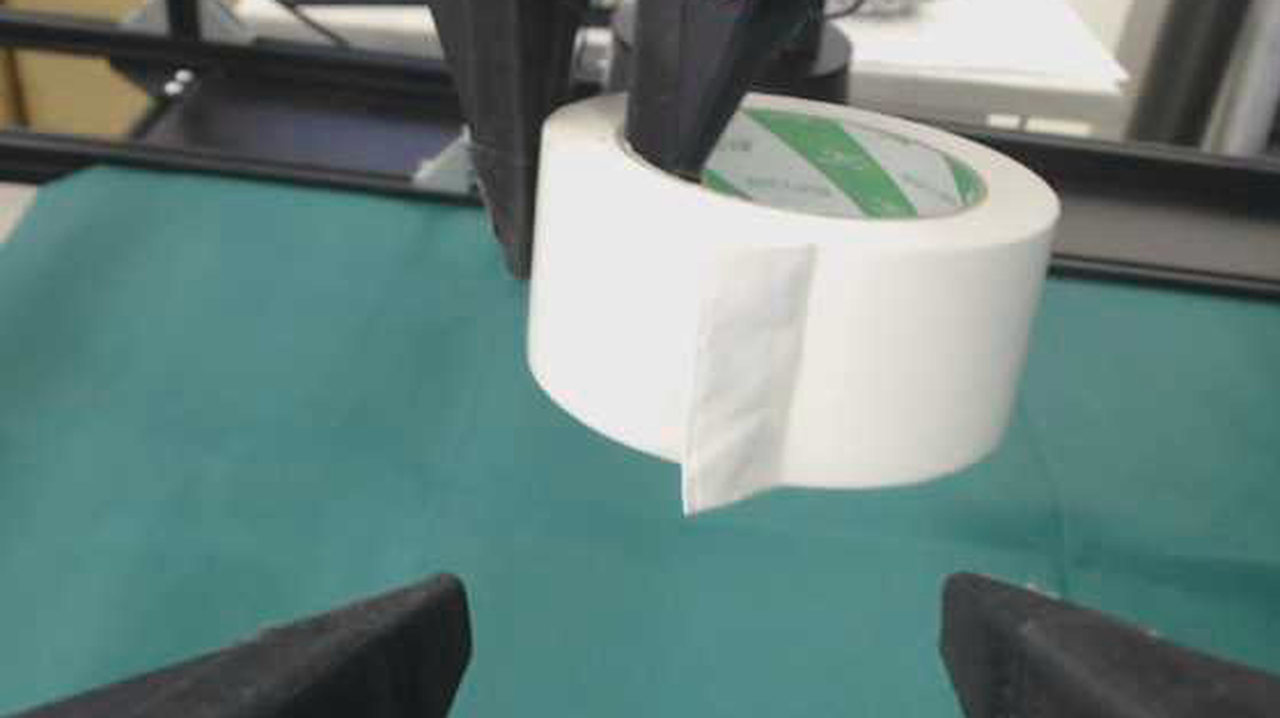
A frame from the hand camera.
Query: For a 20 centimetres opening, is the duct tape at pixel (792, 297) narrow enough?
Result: yes
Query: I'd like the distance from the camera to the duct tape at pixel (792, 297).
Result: 0.271 metres
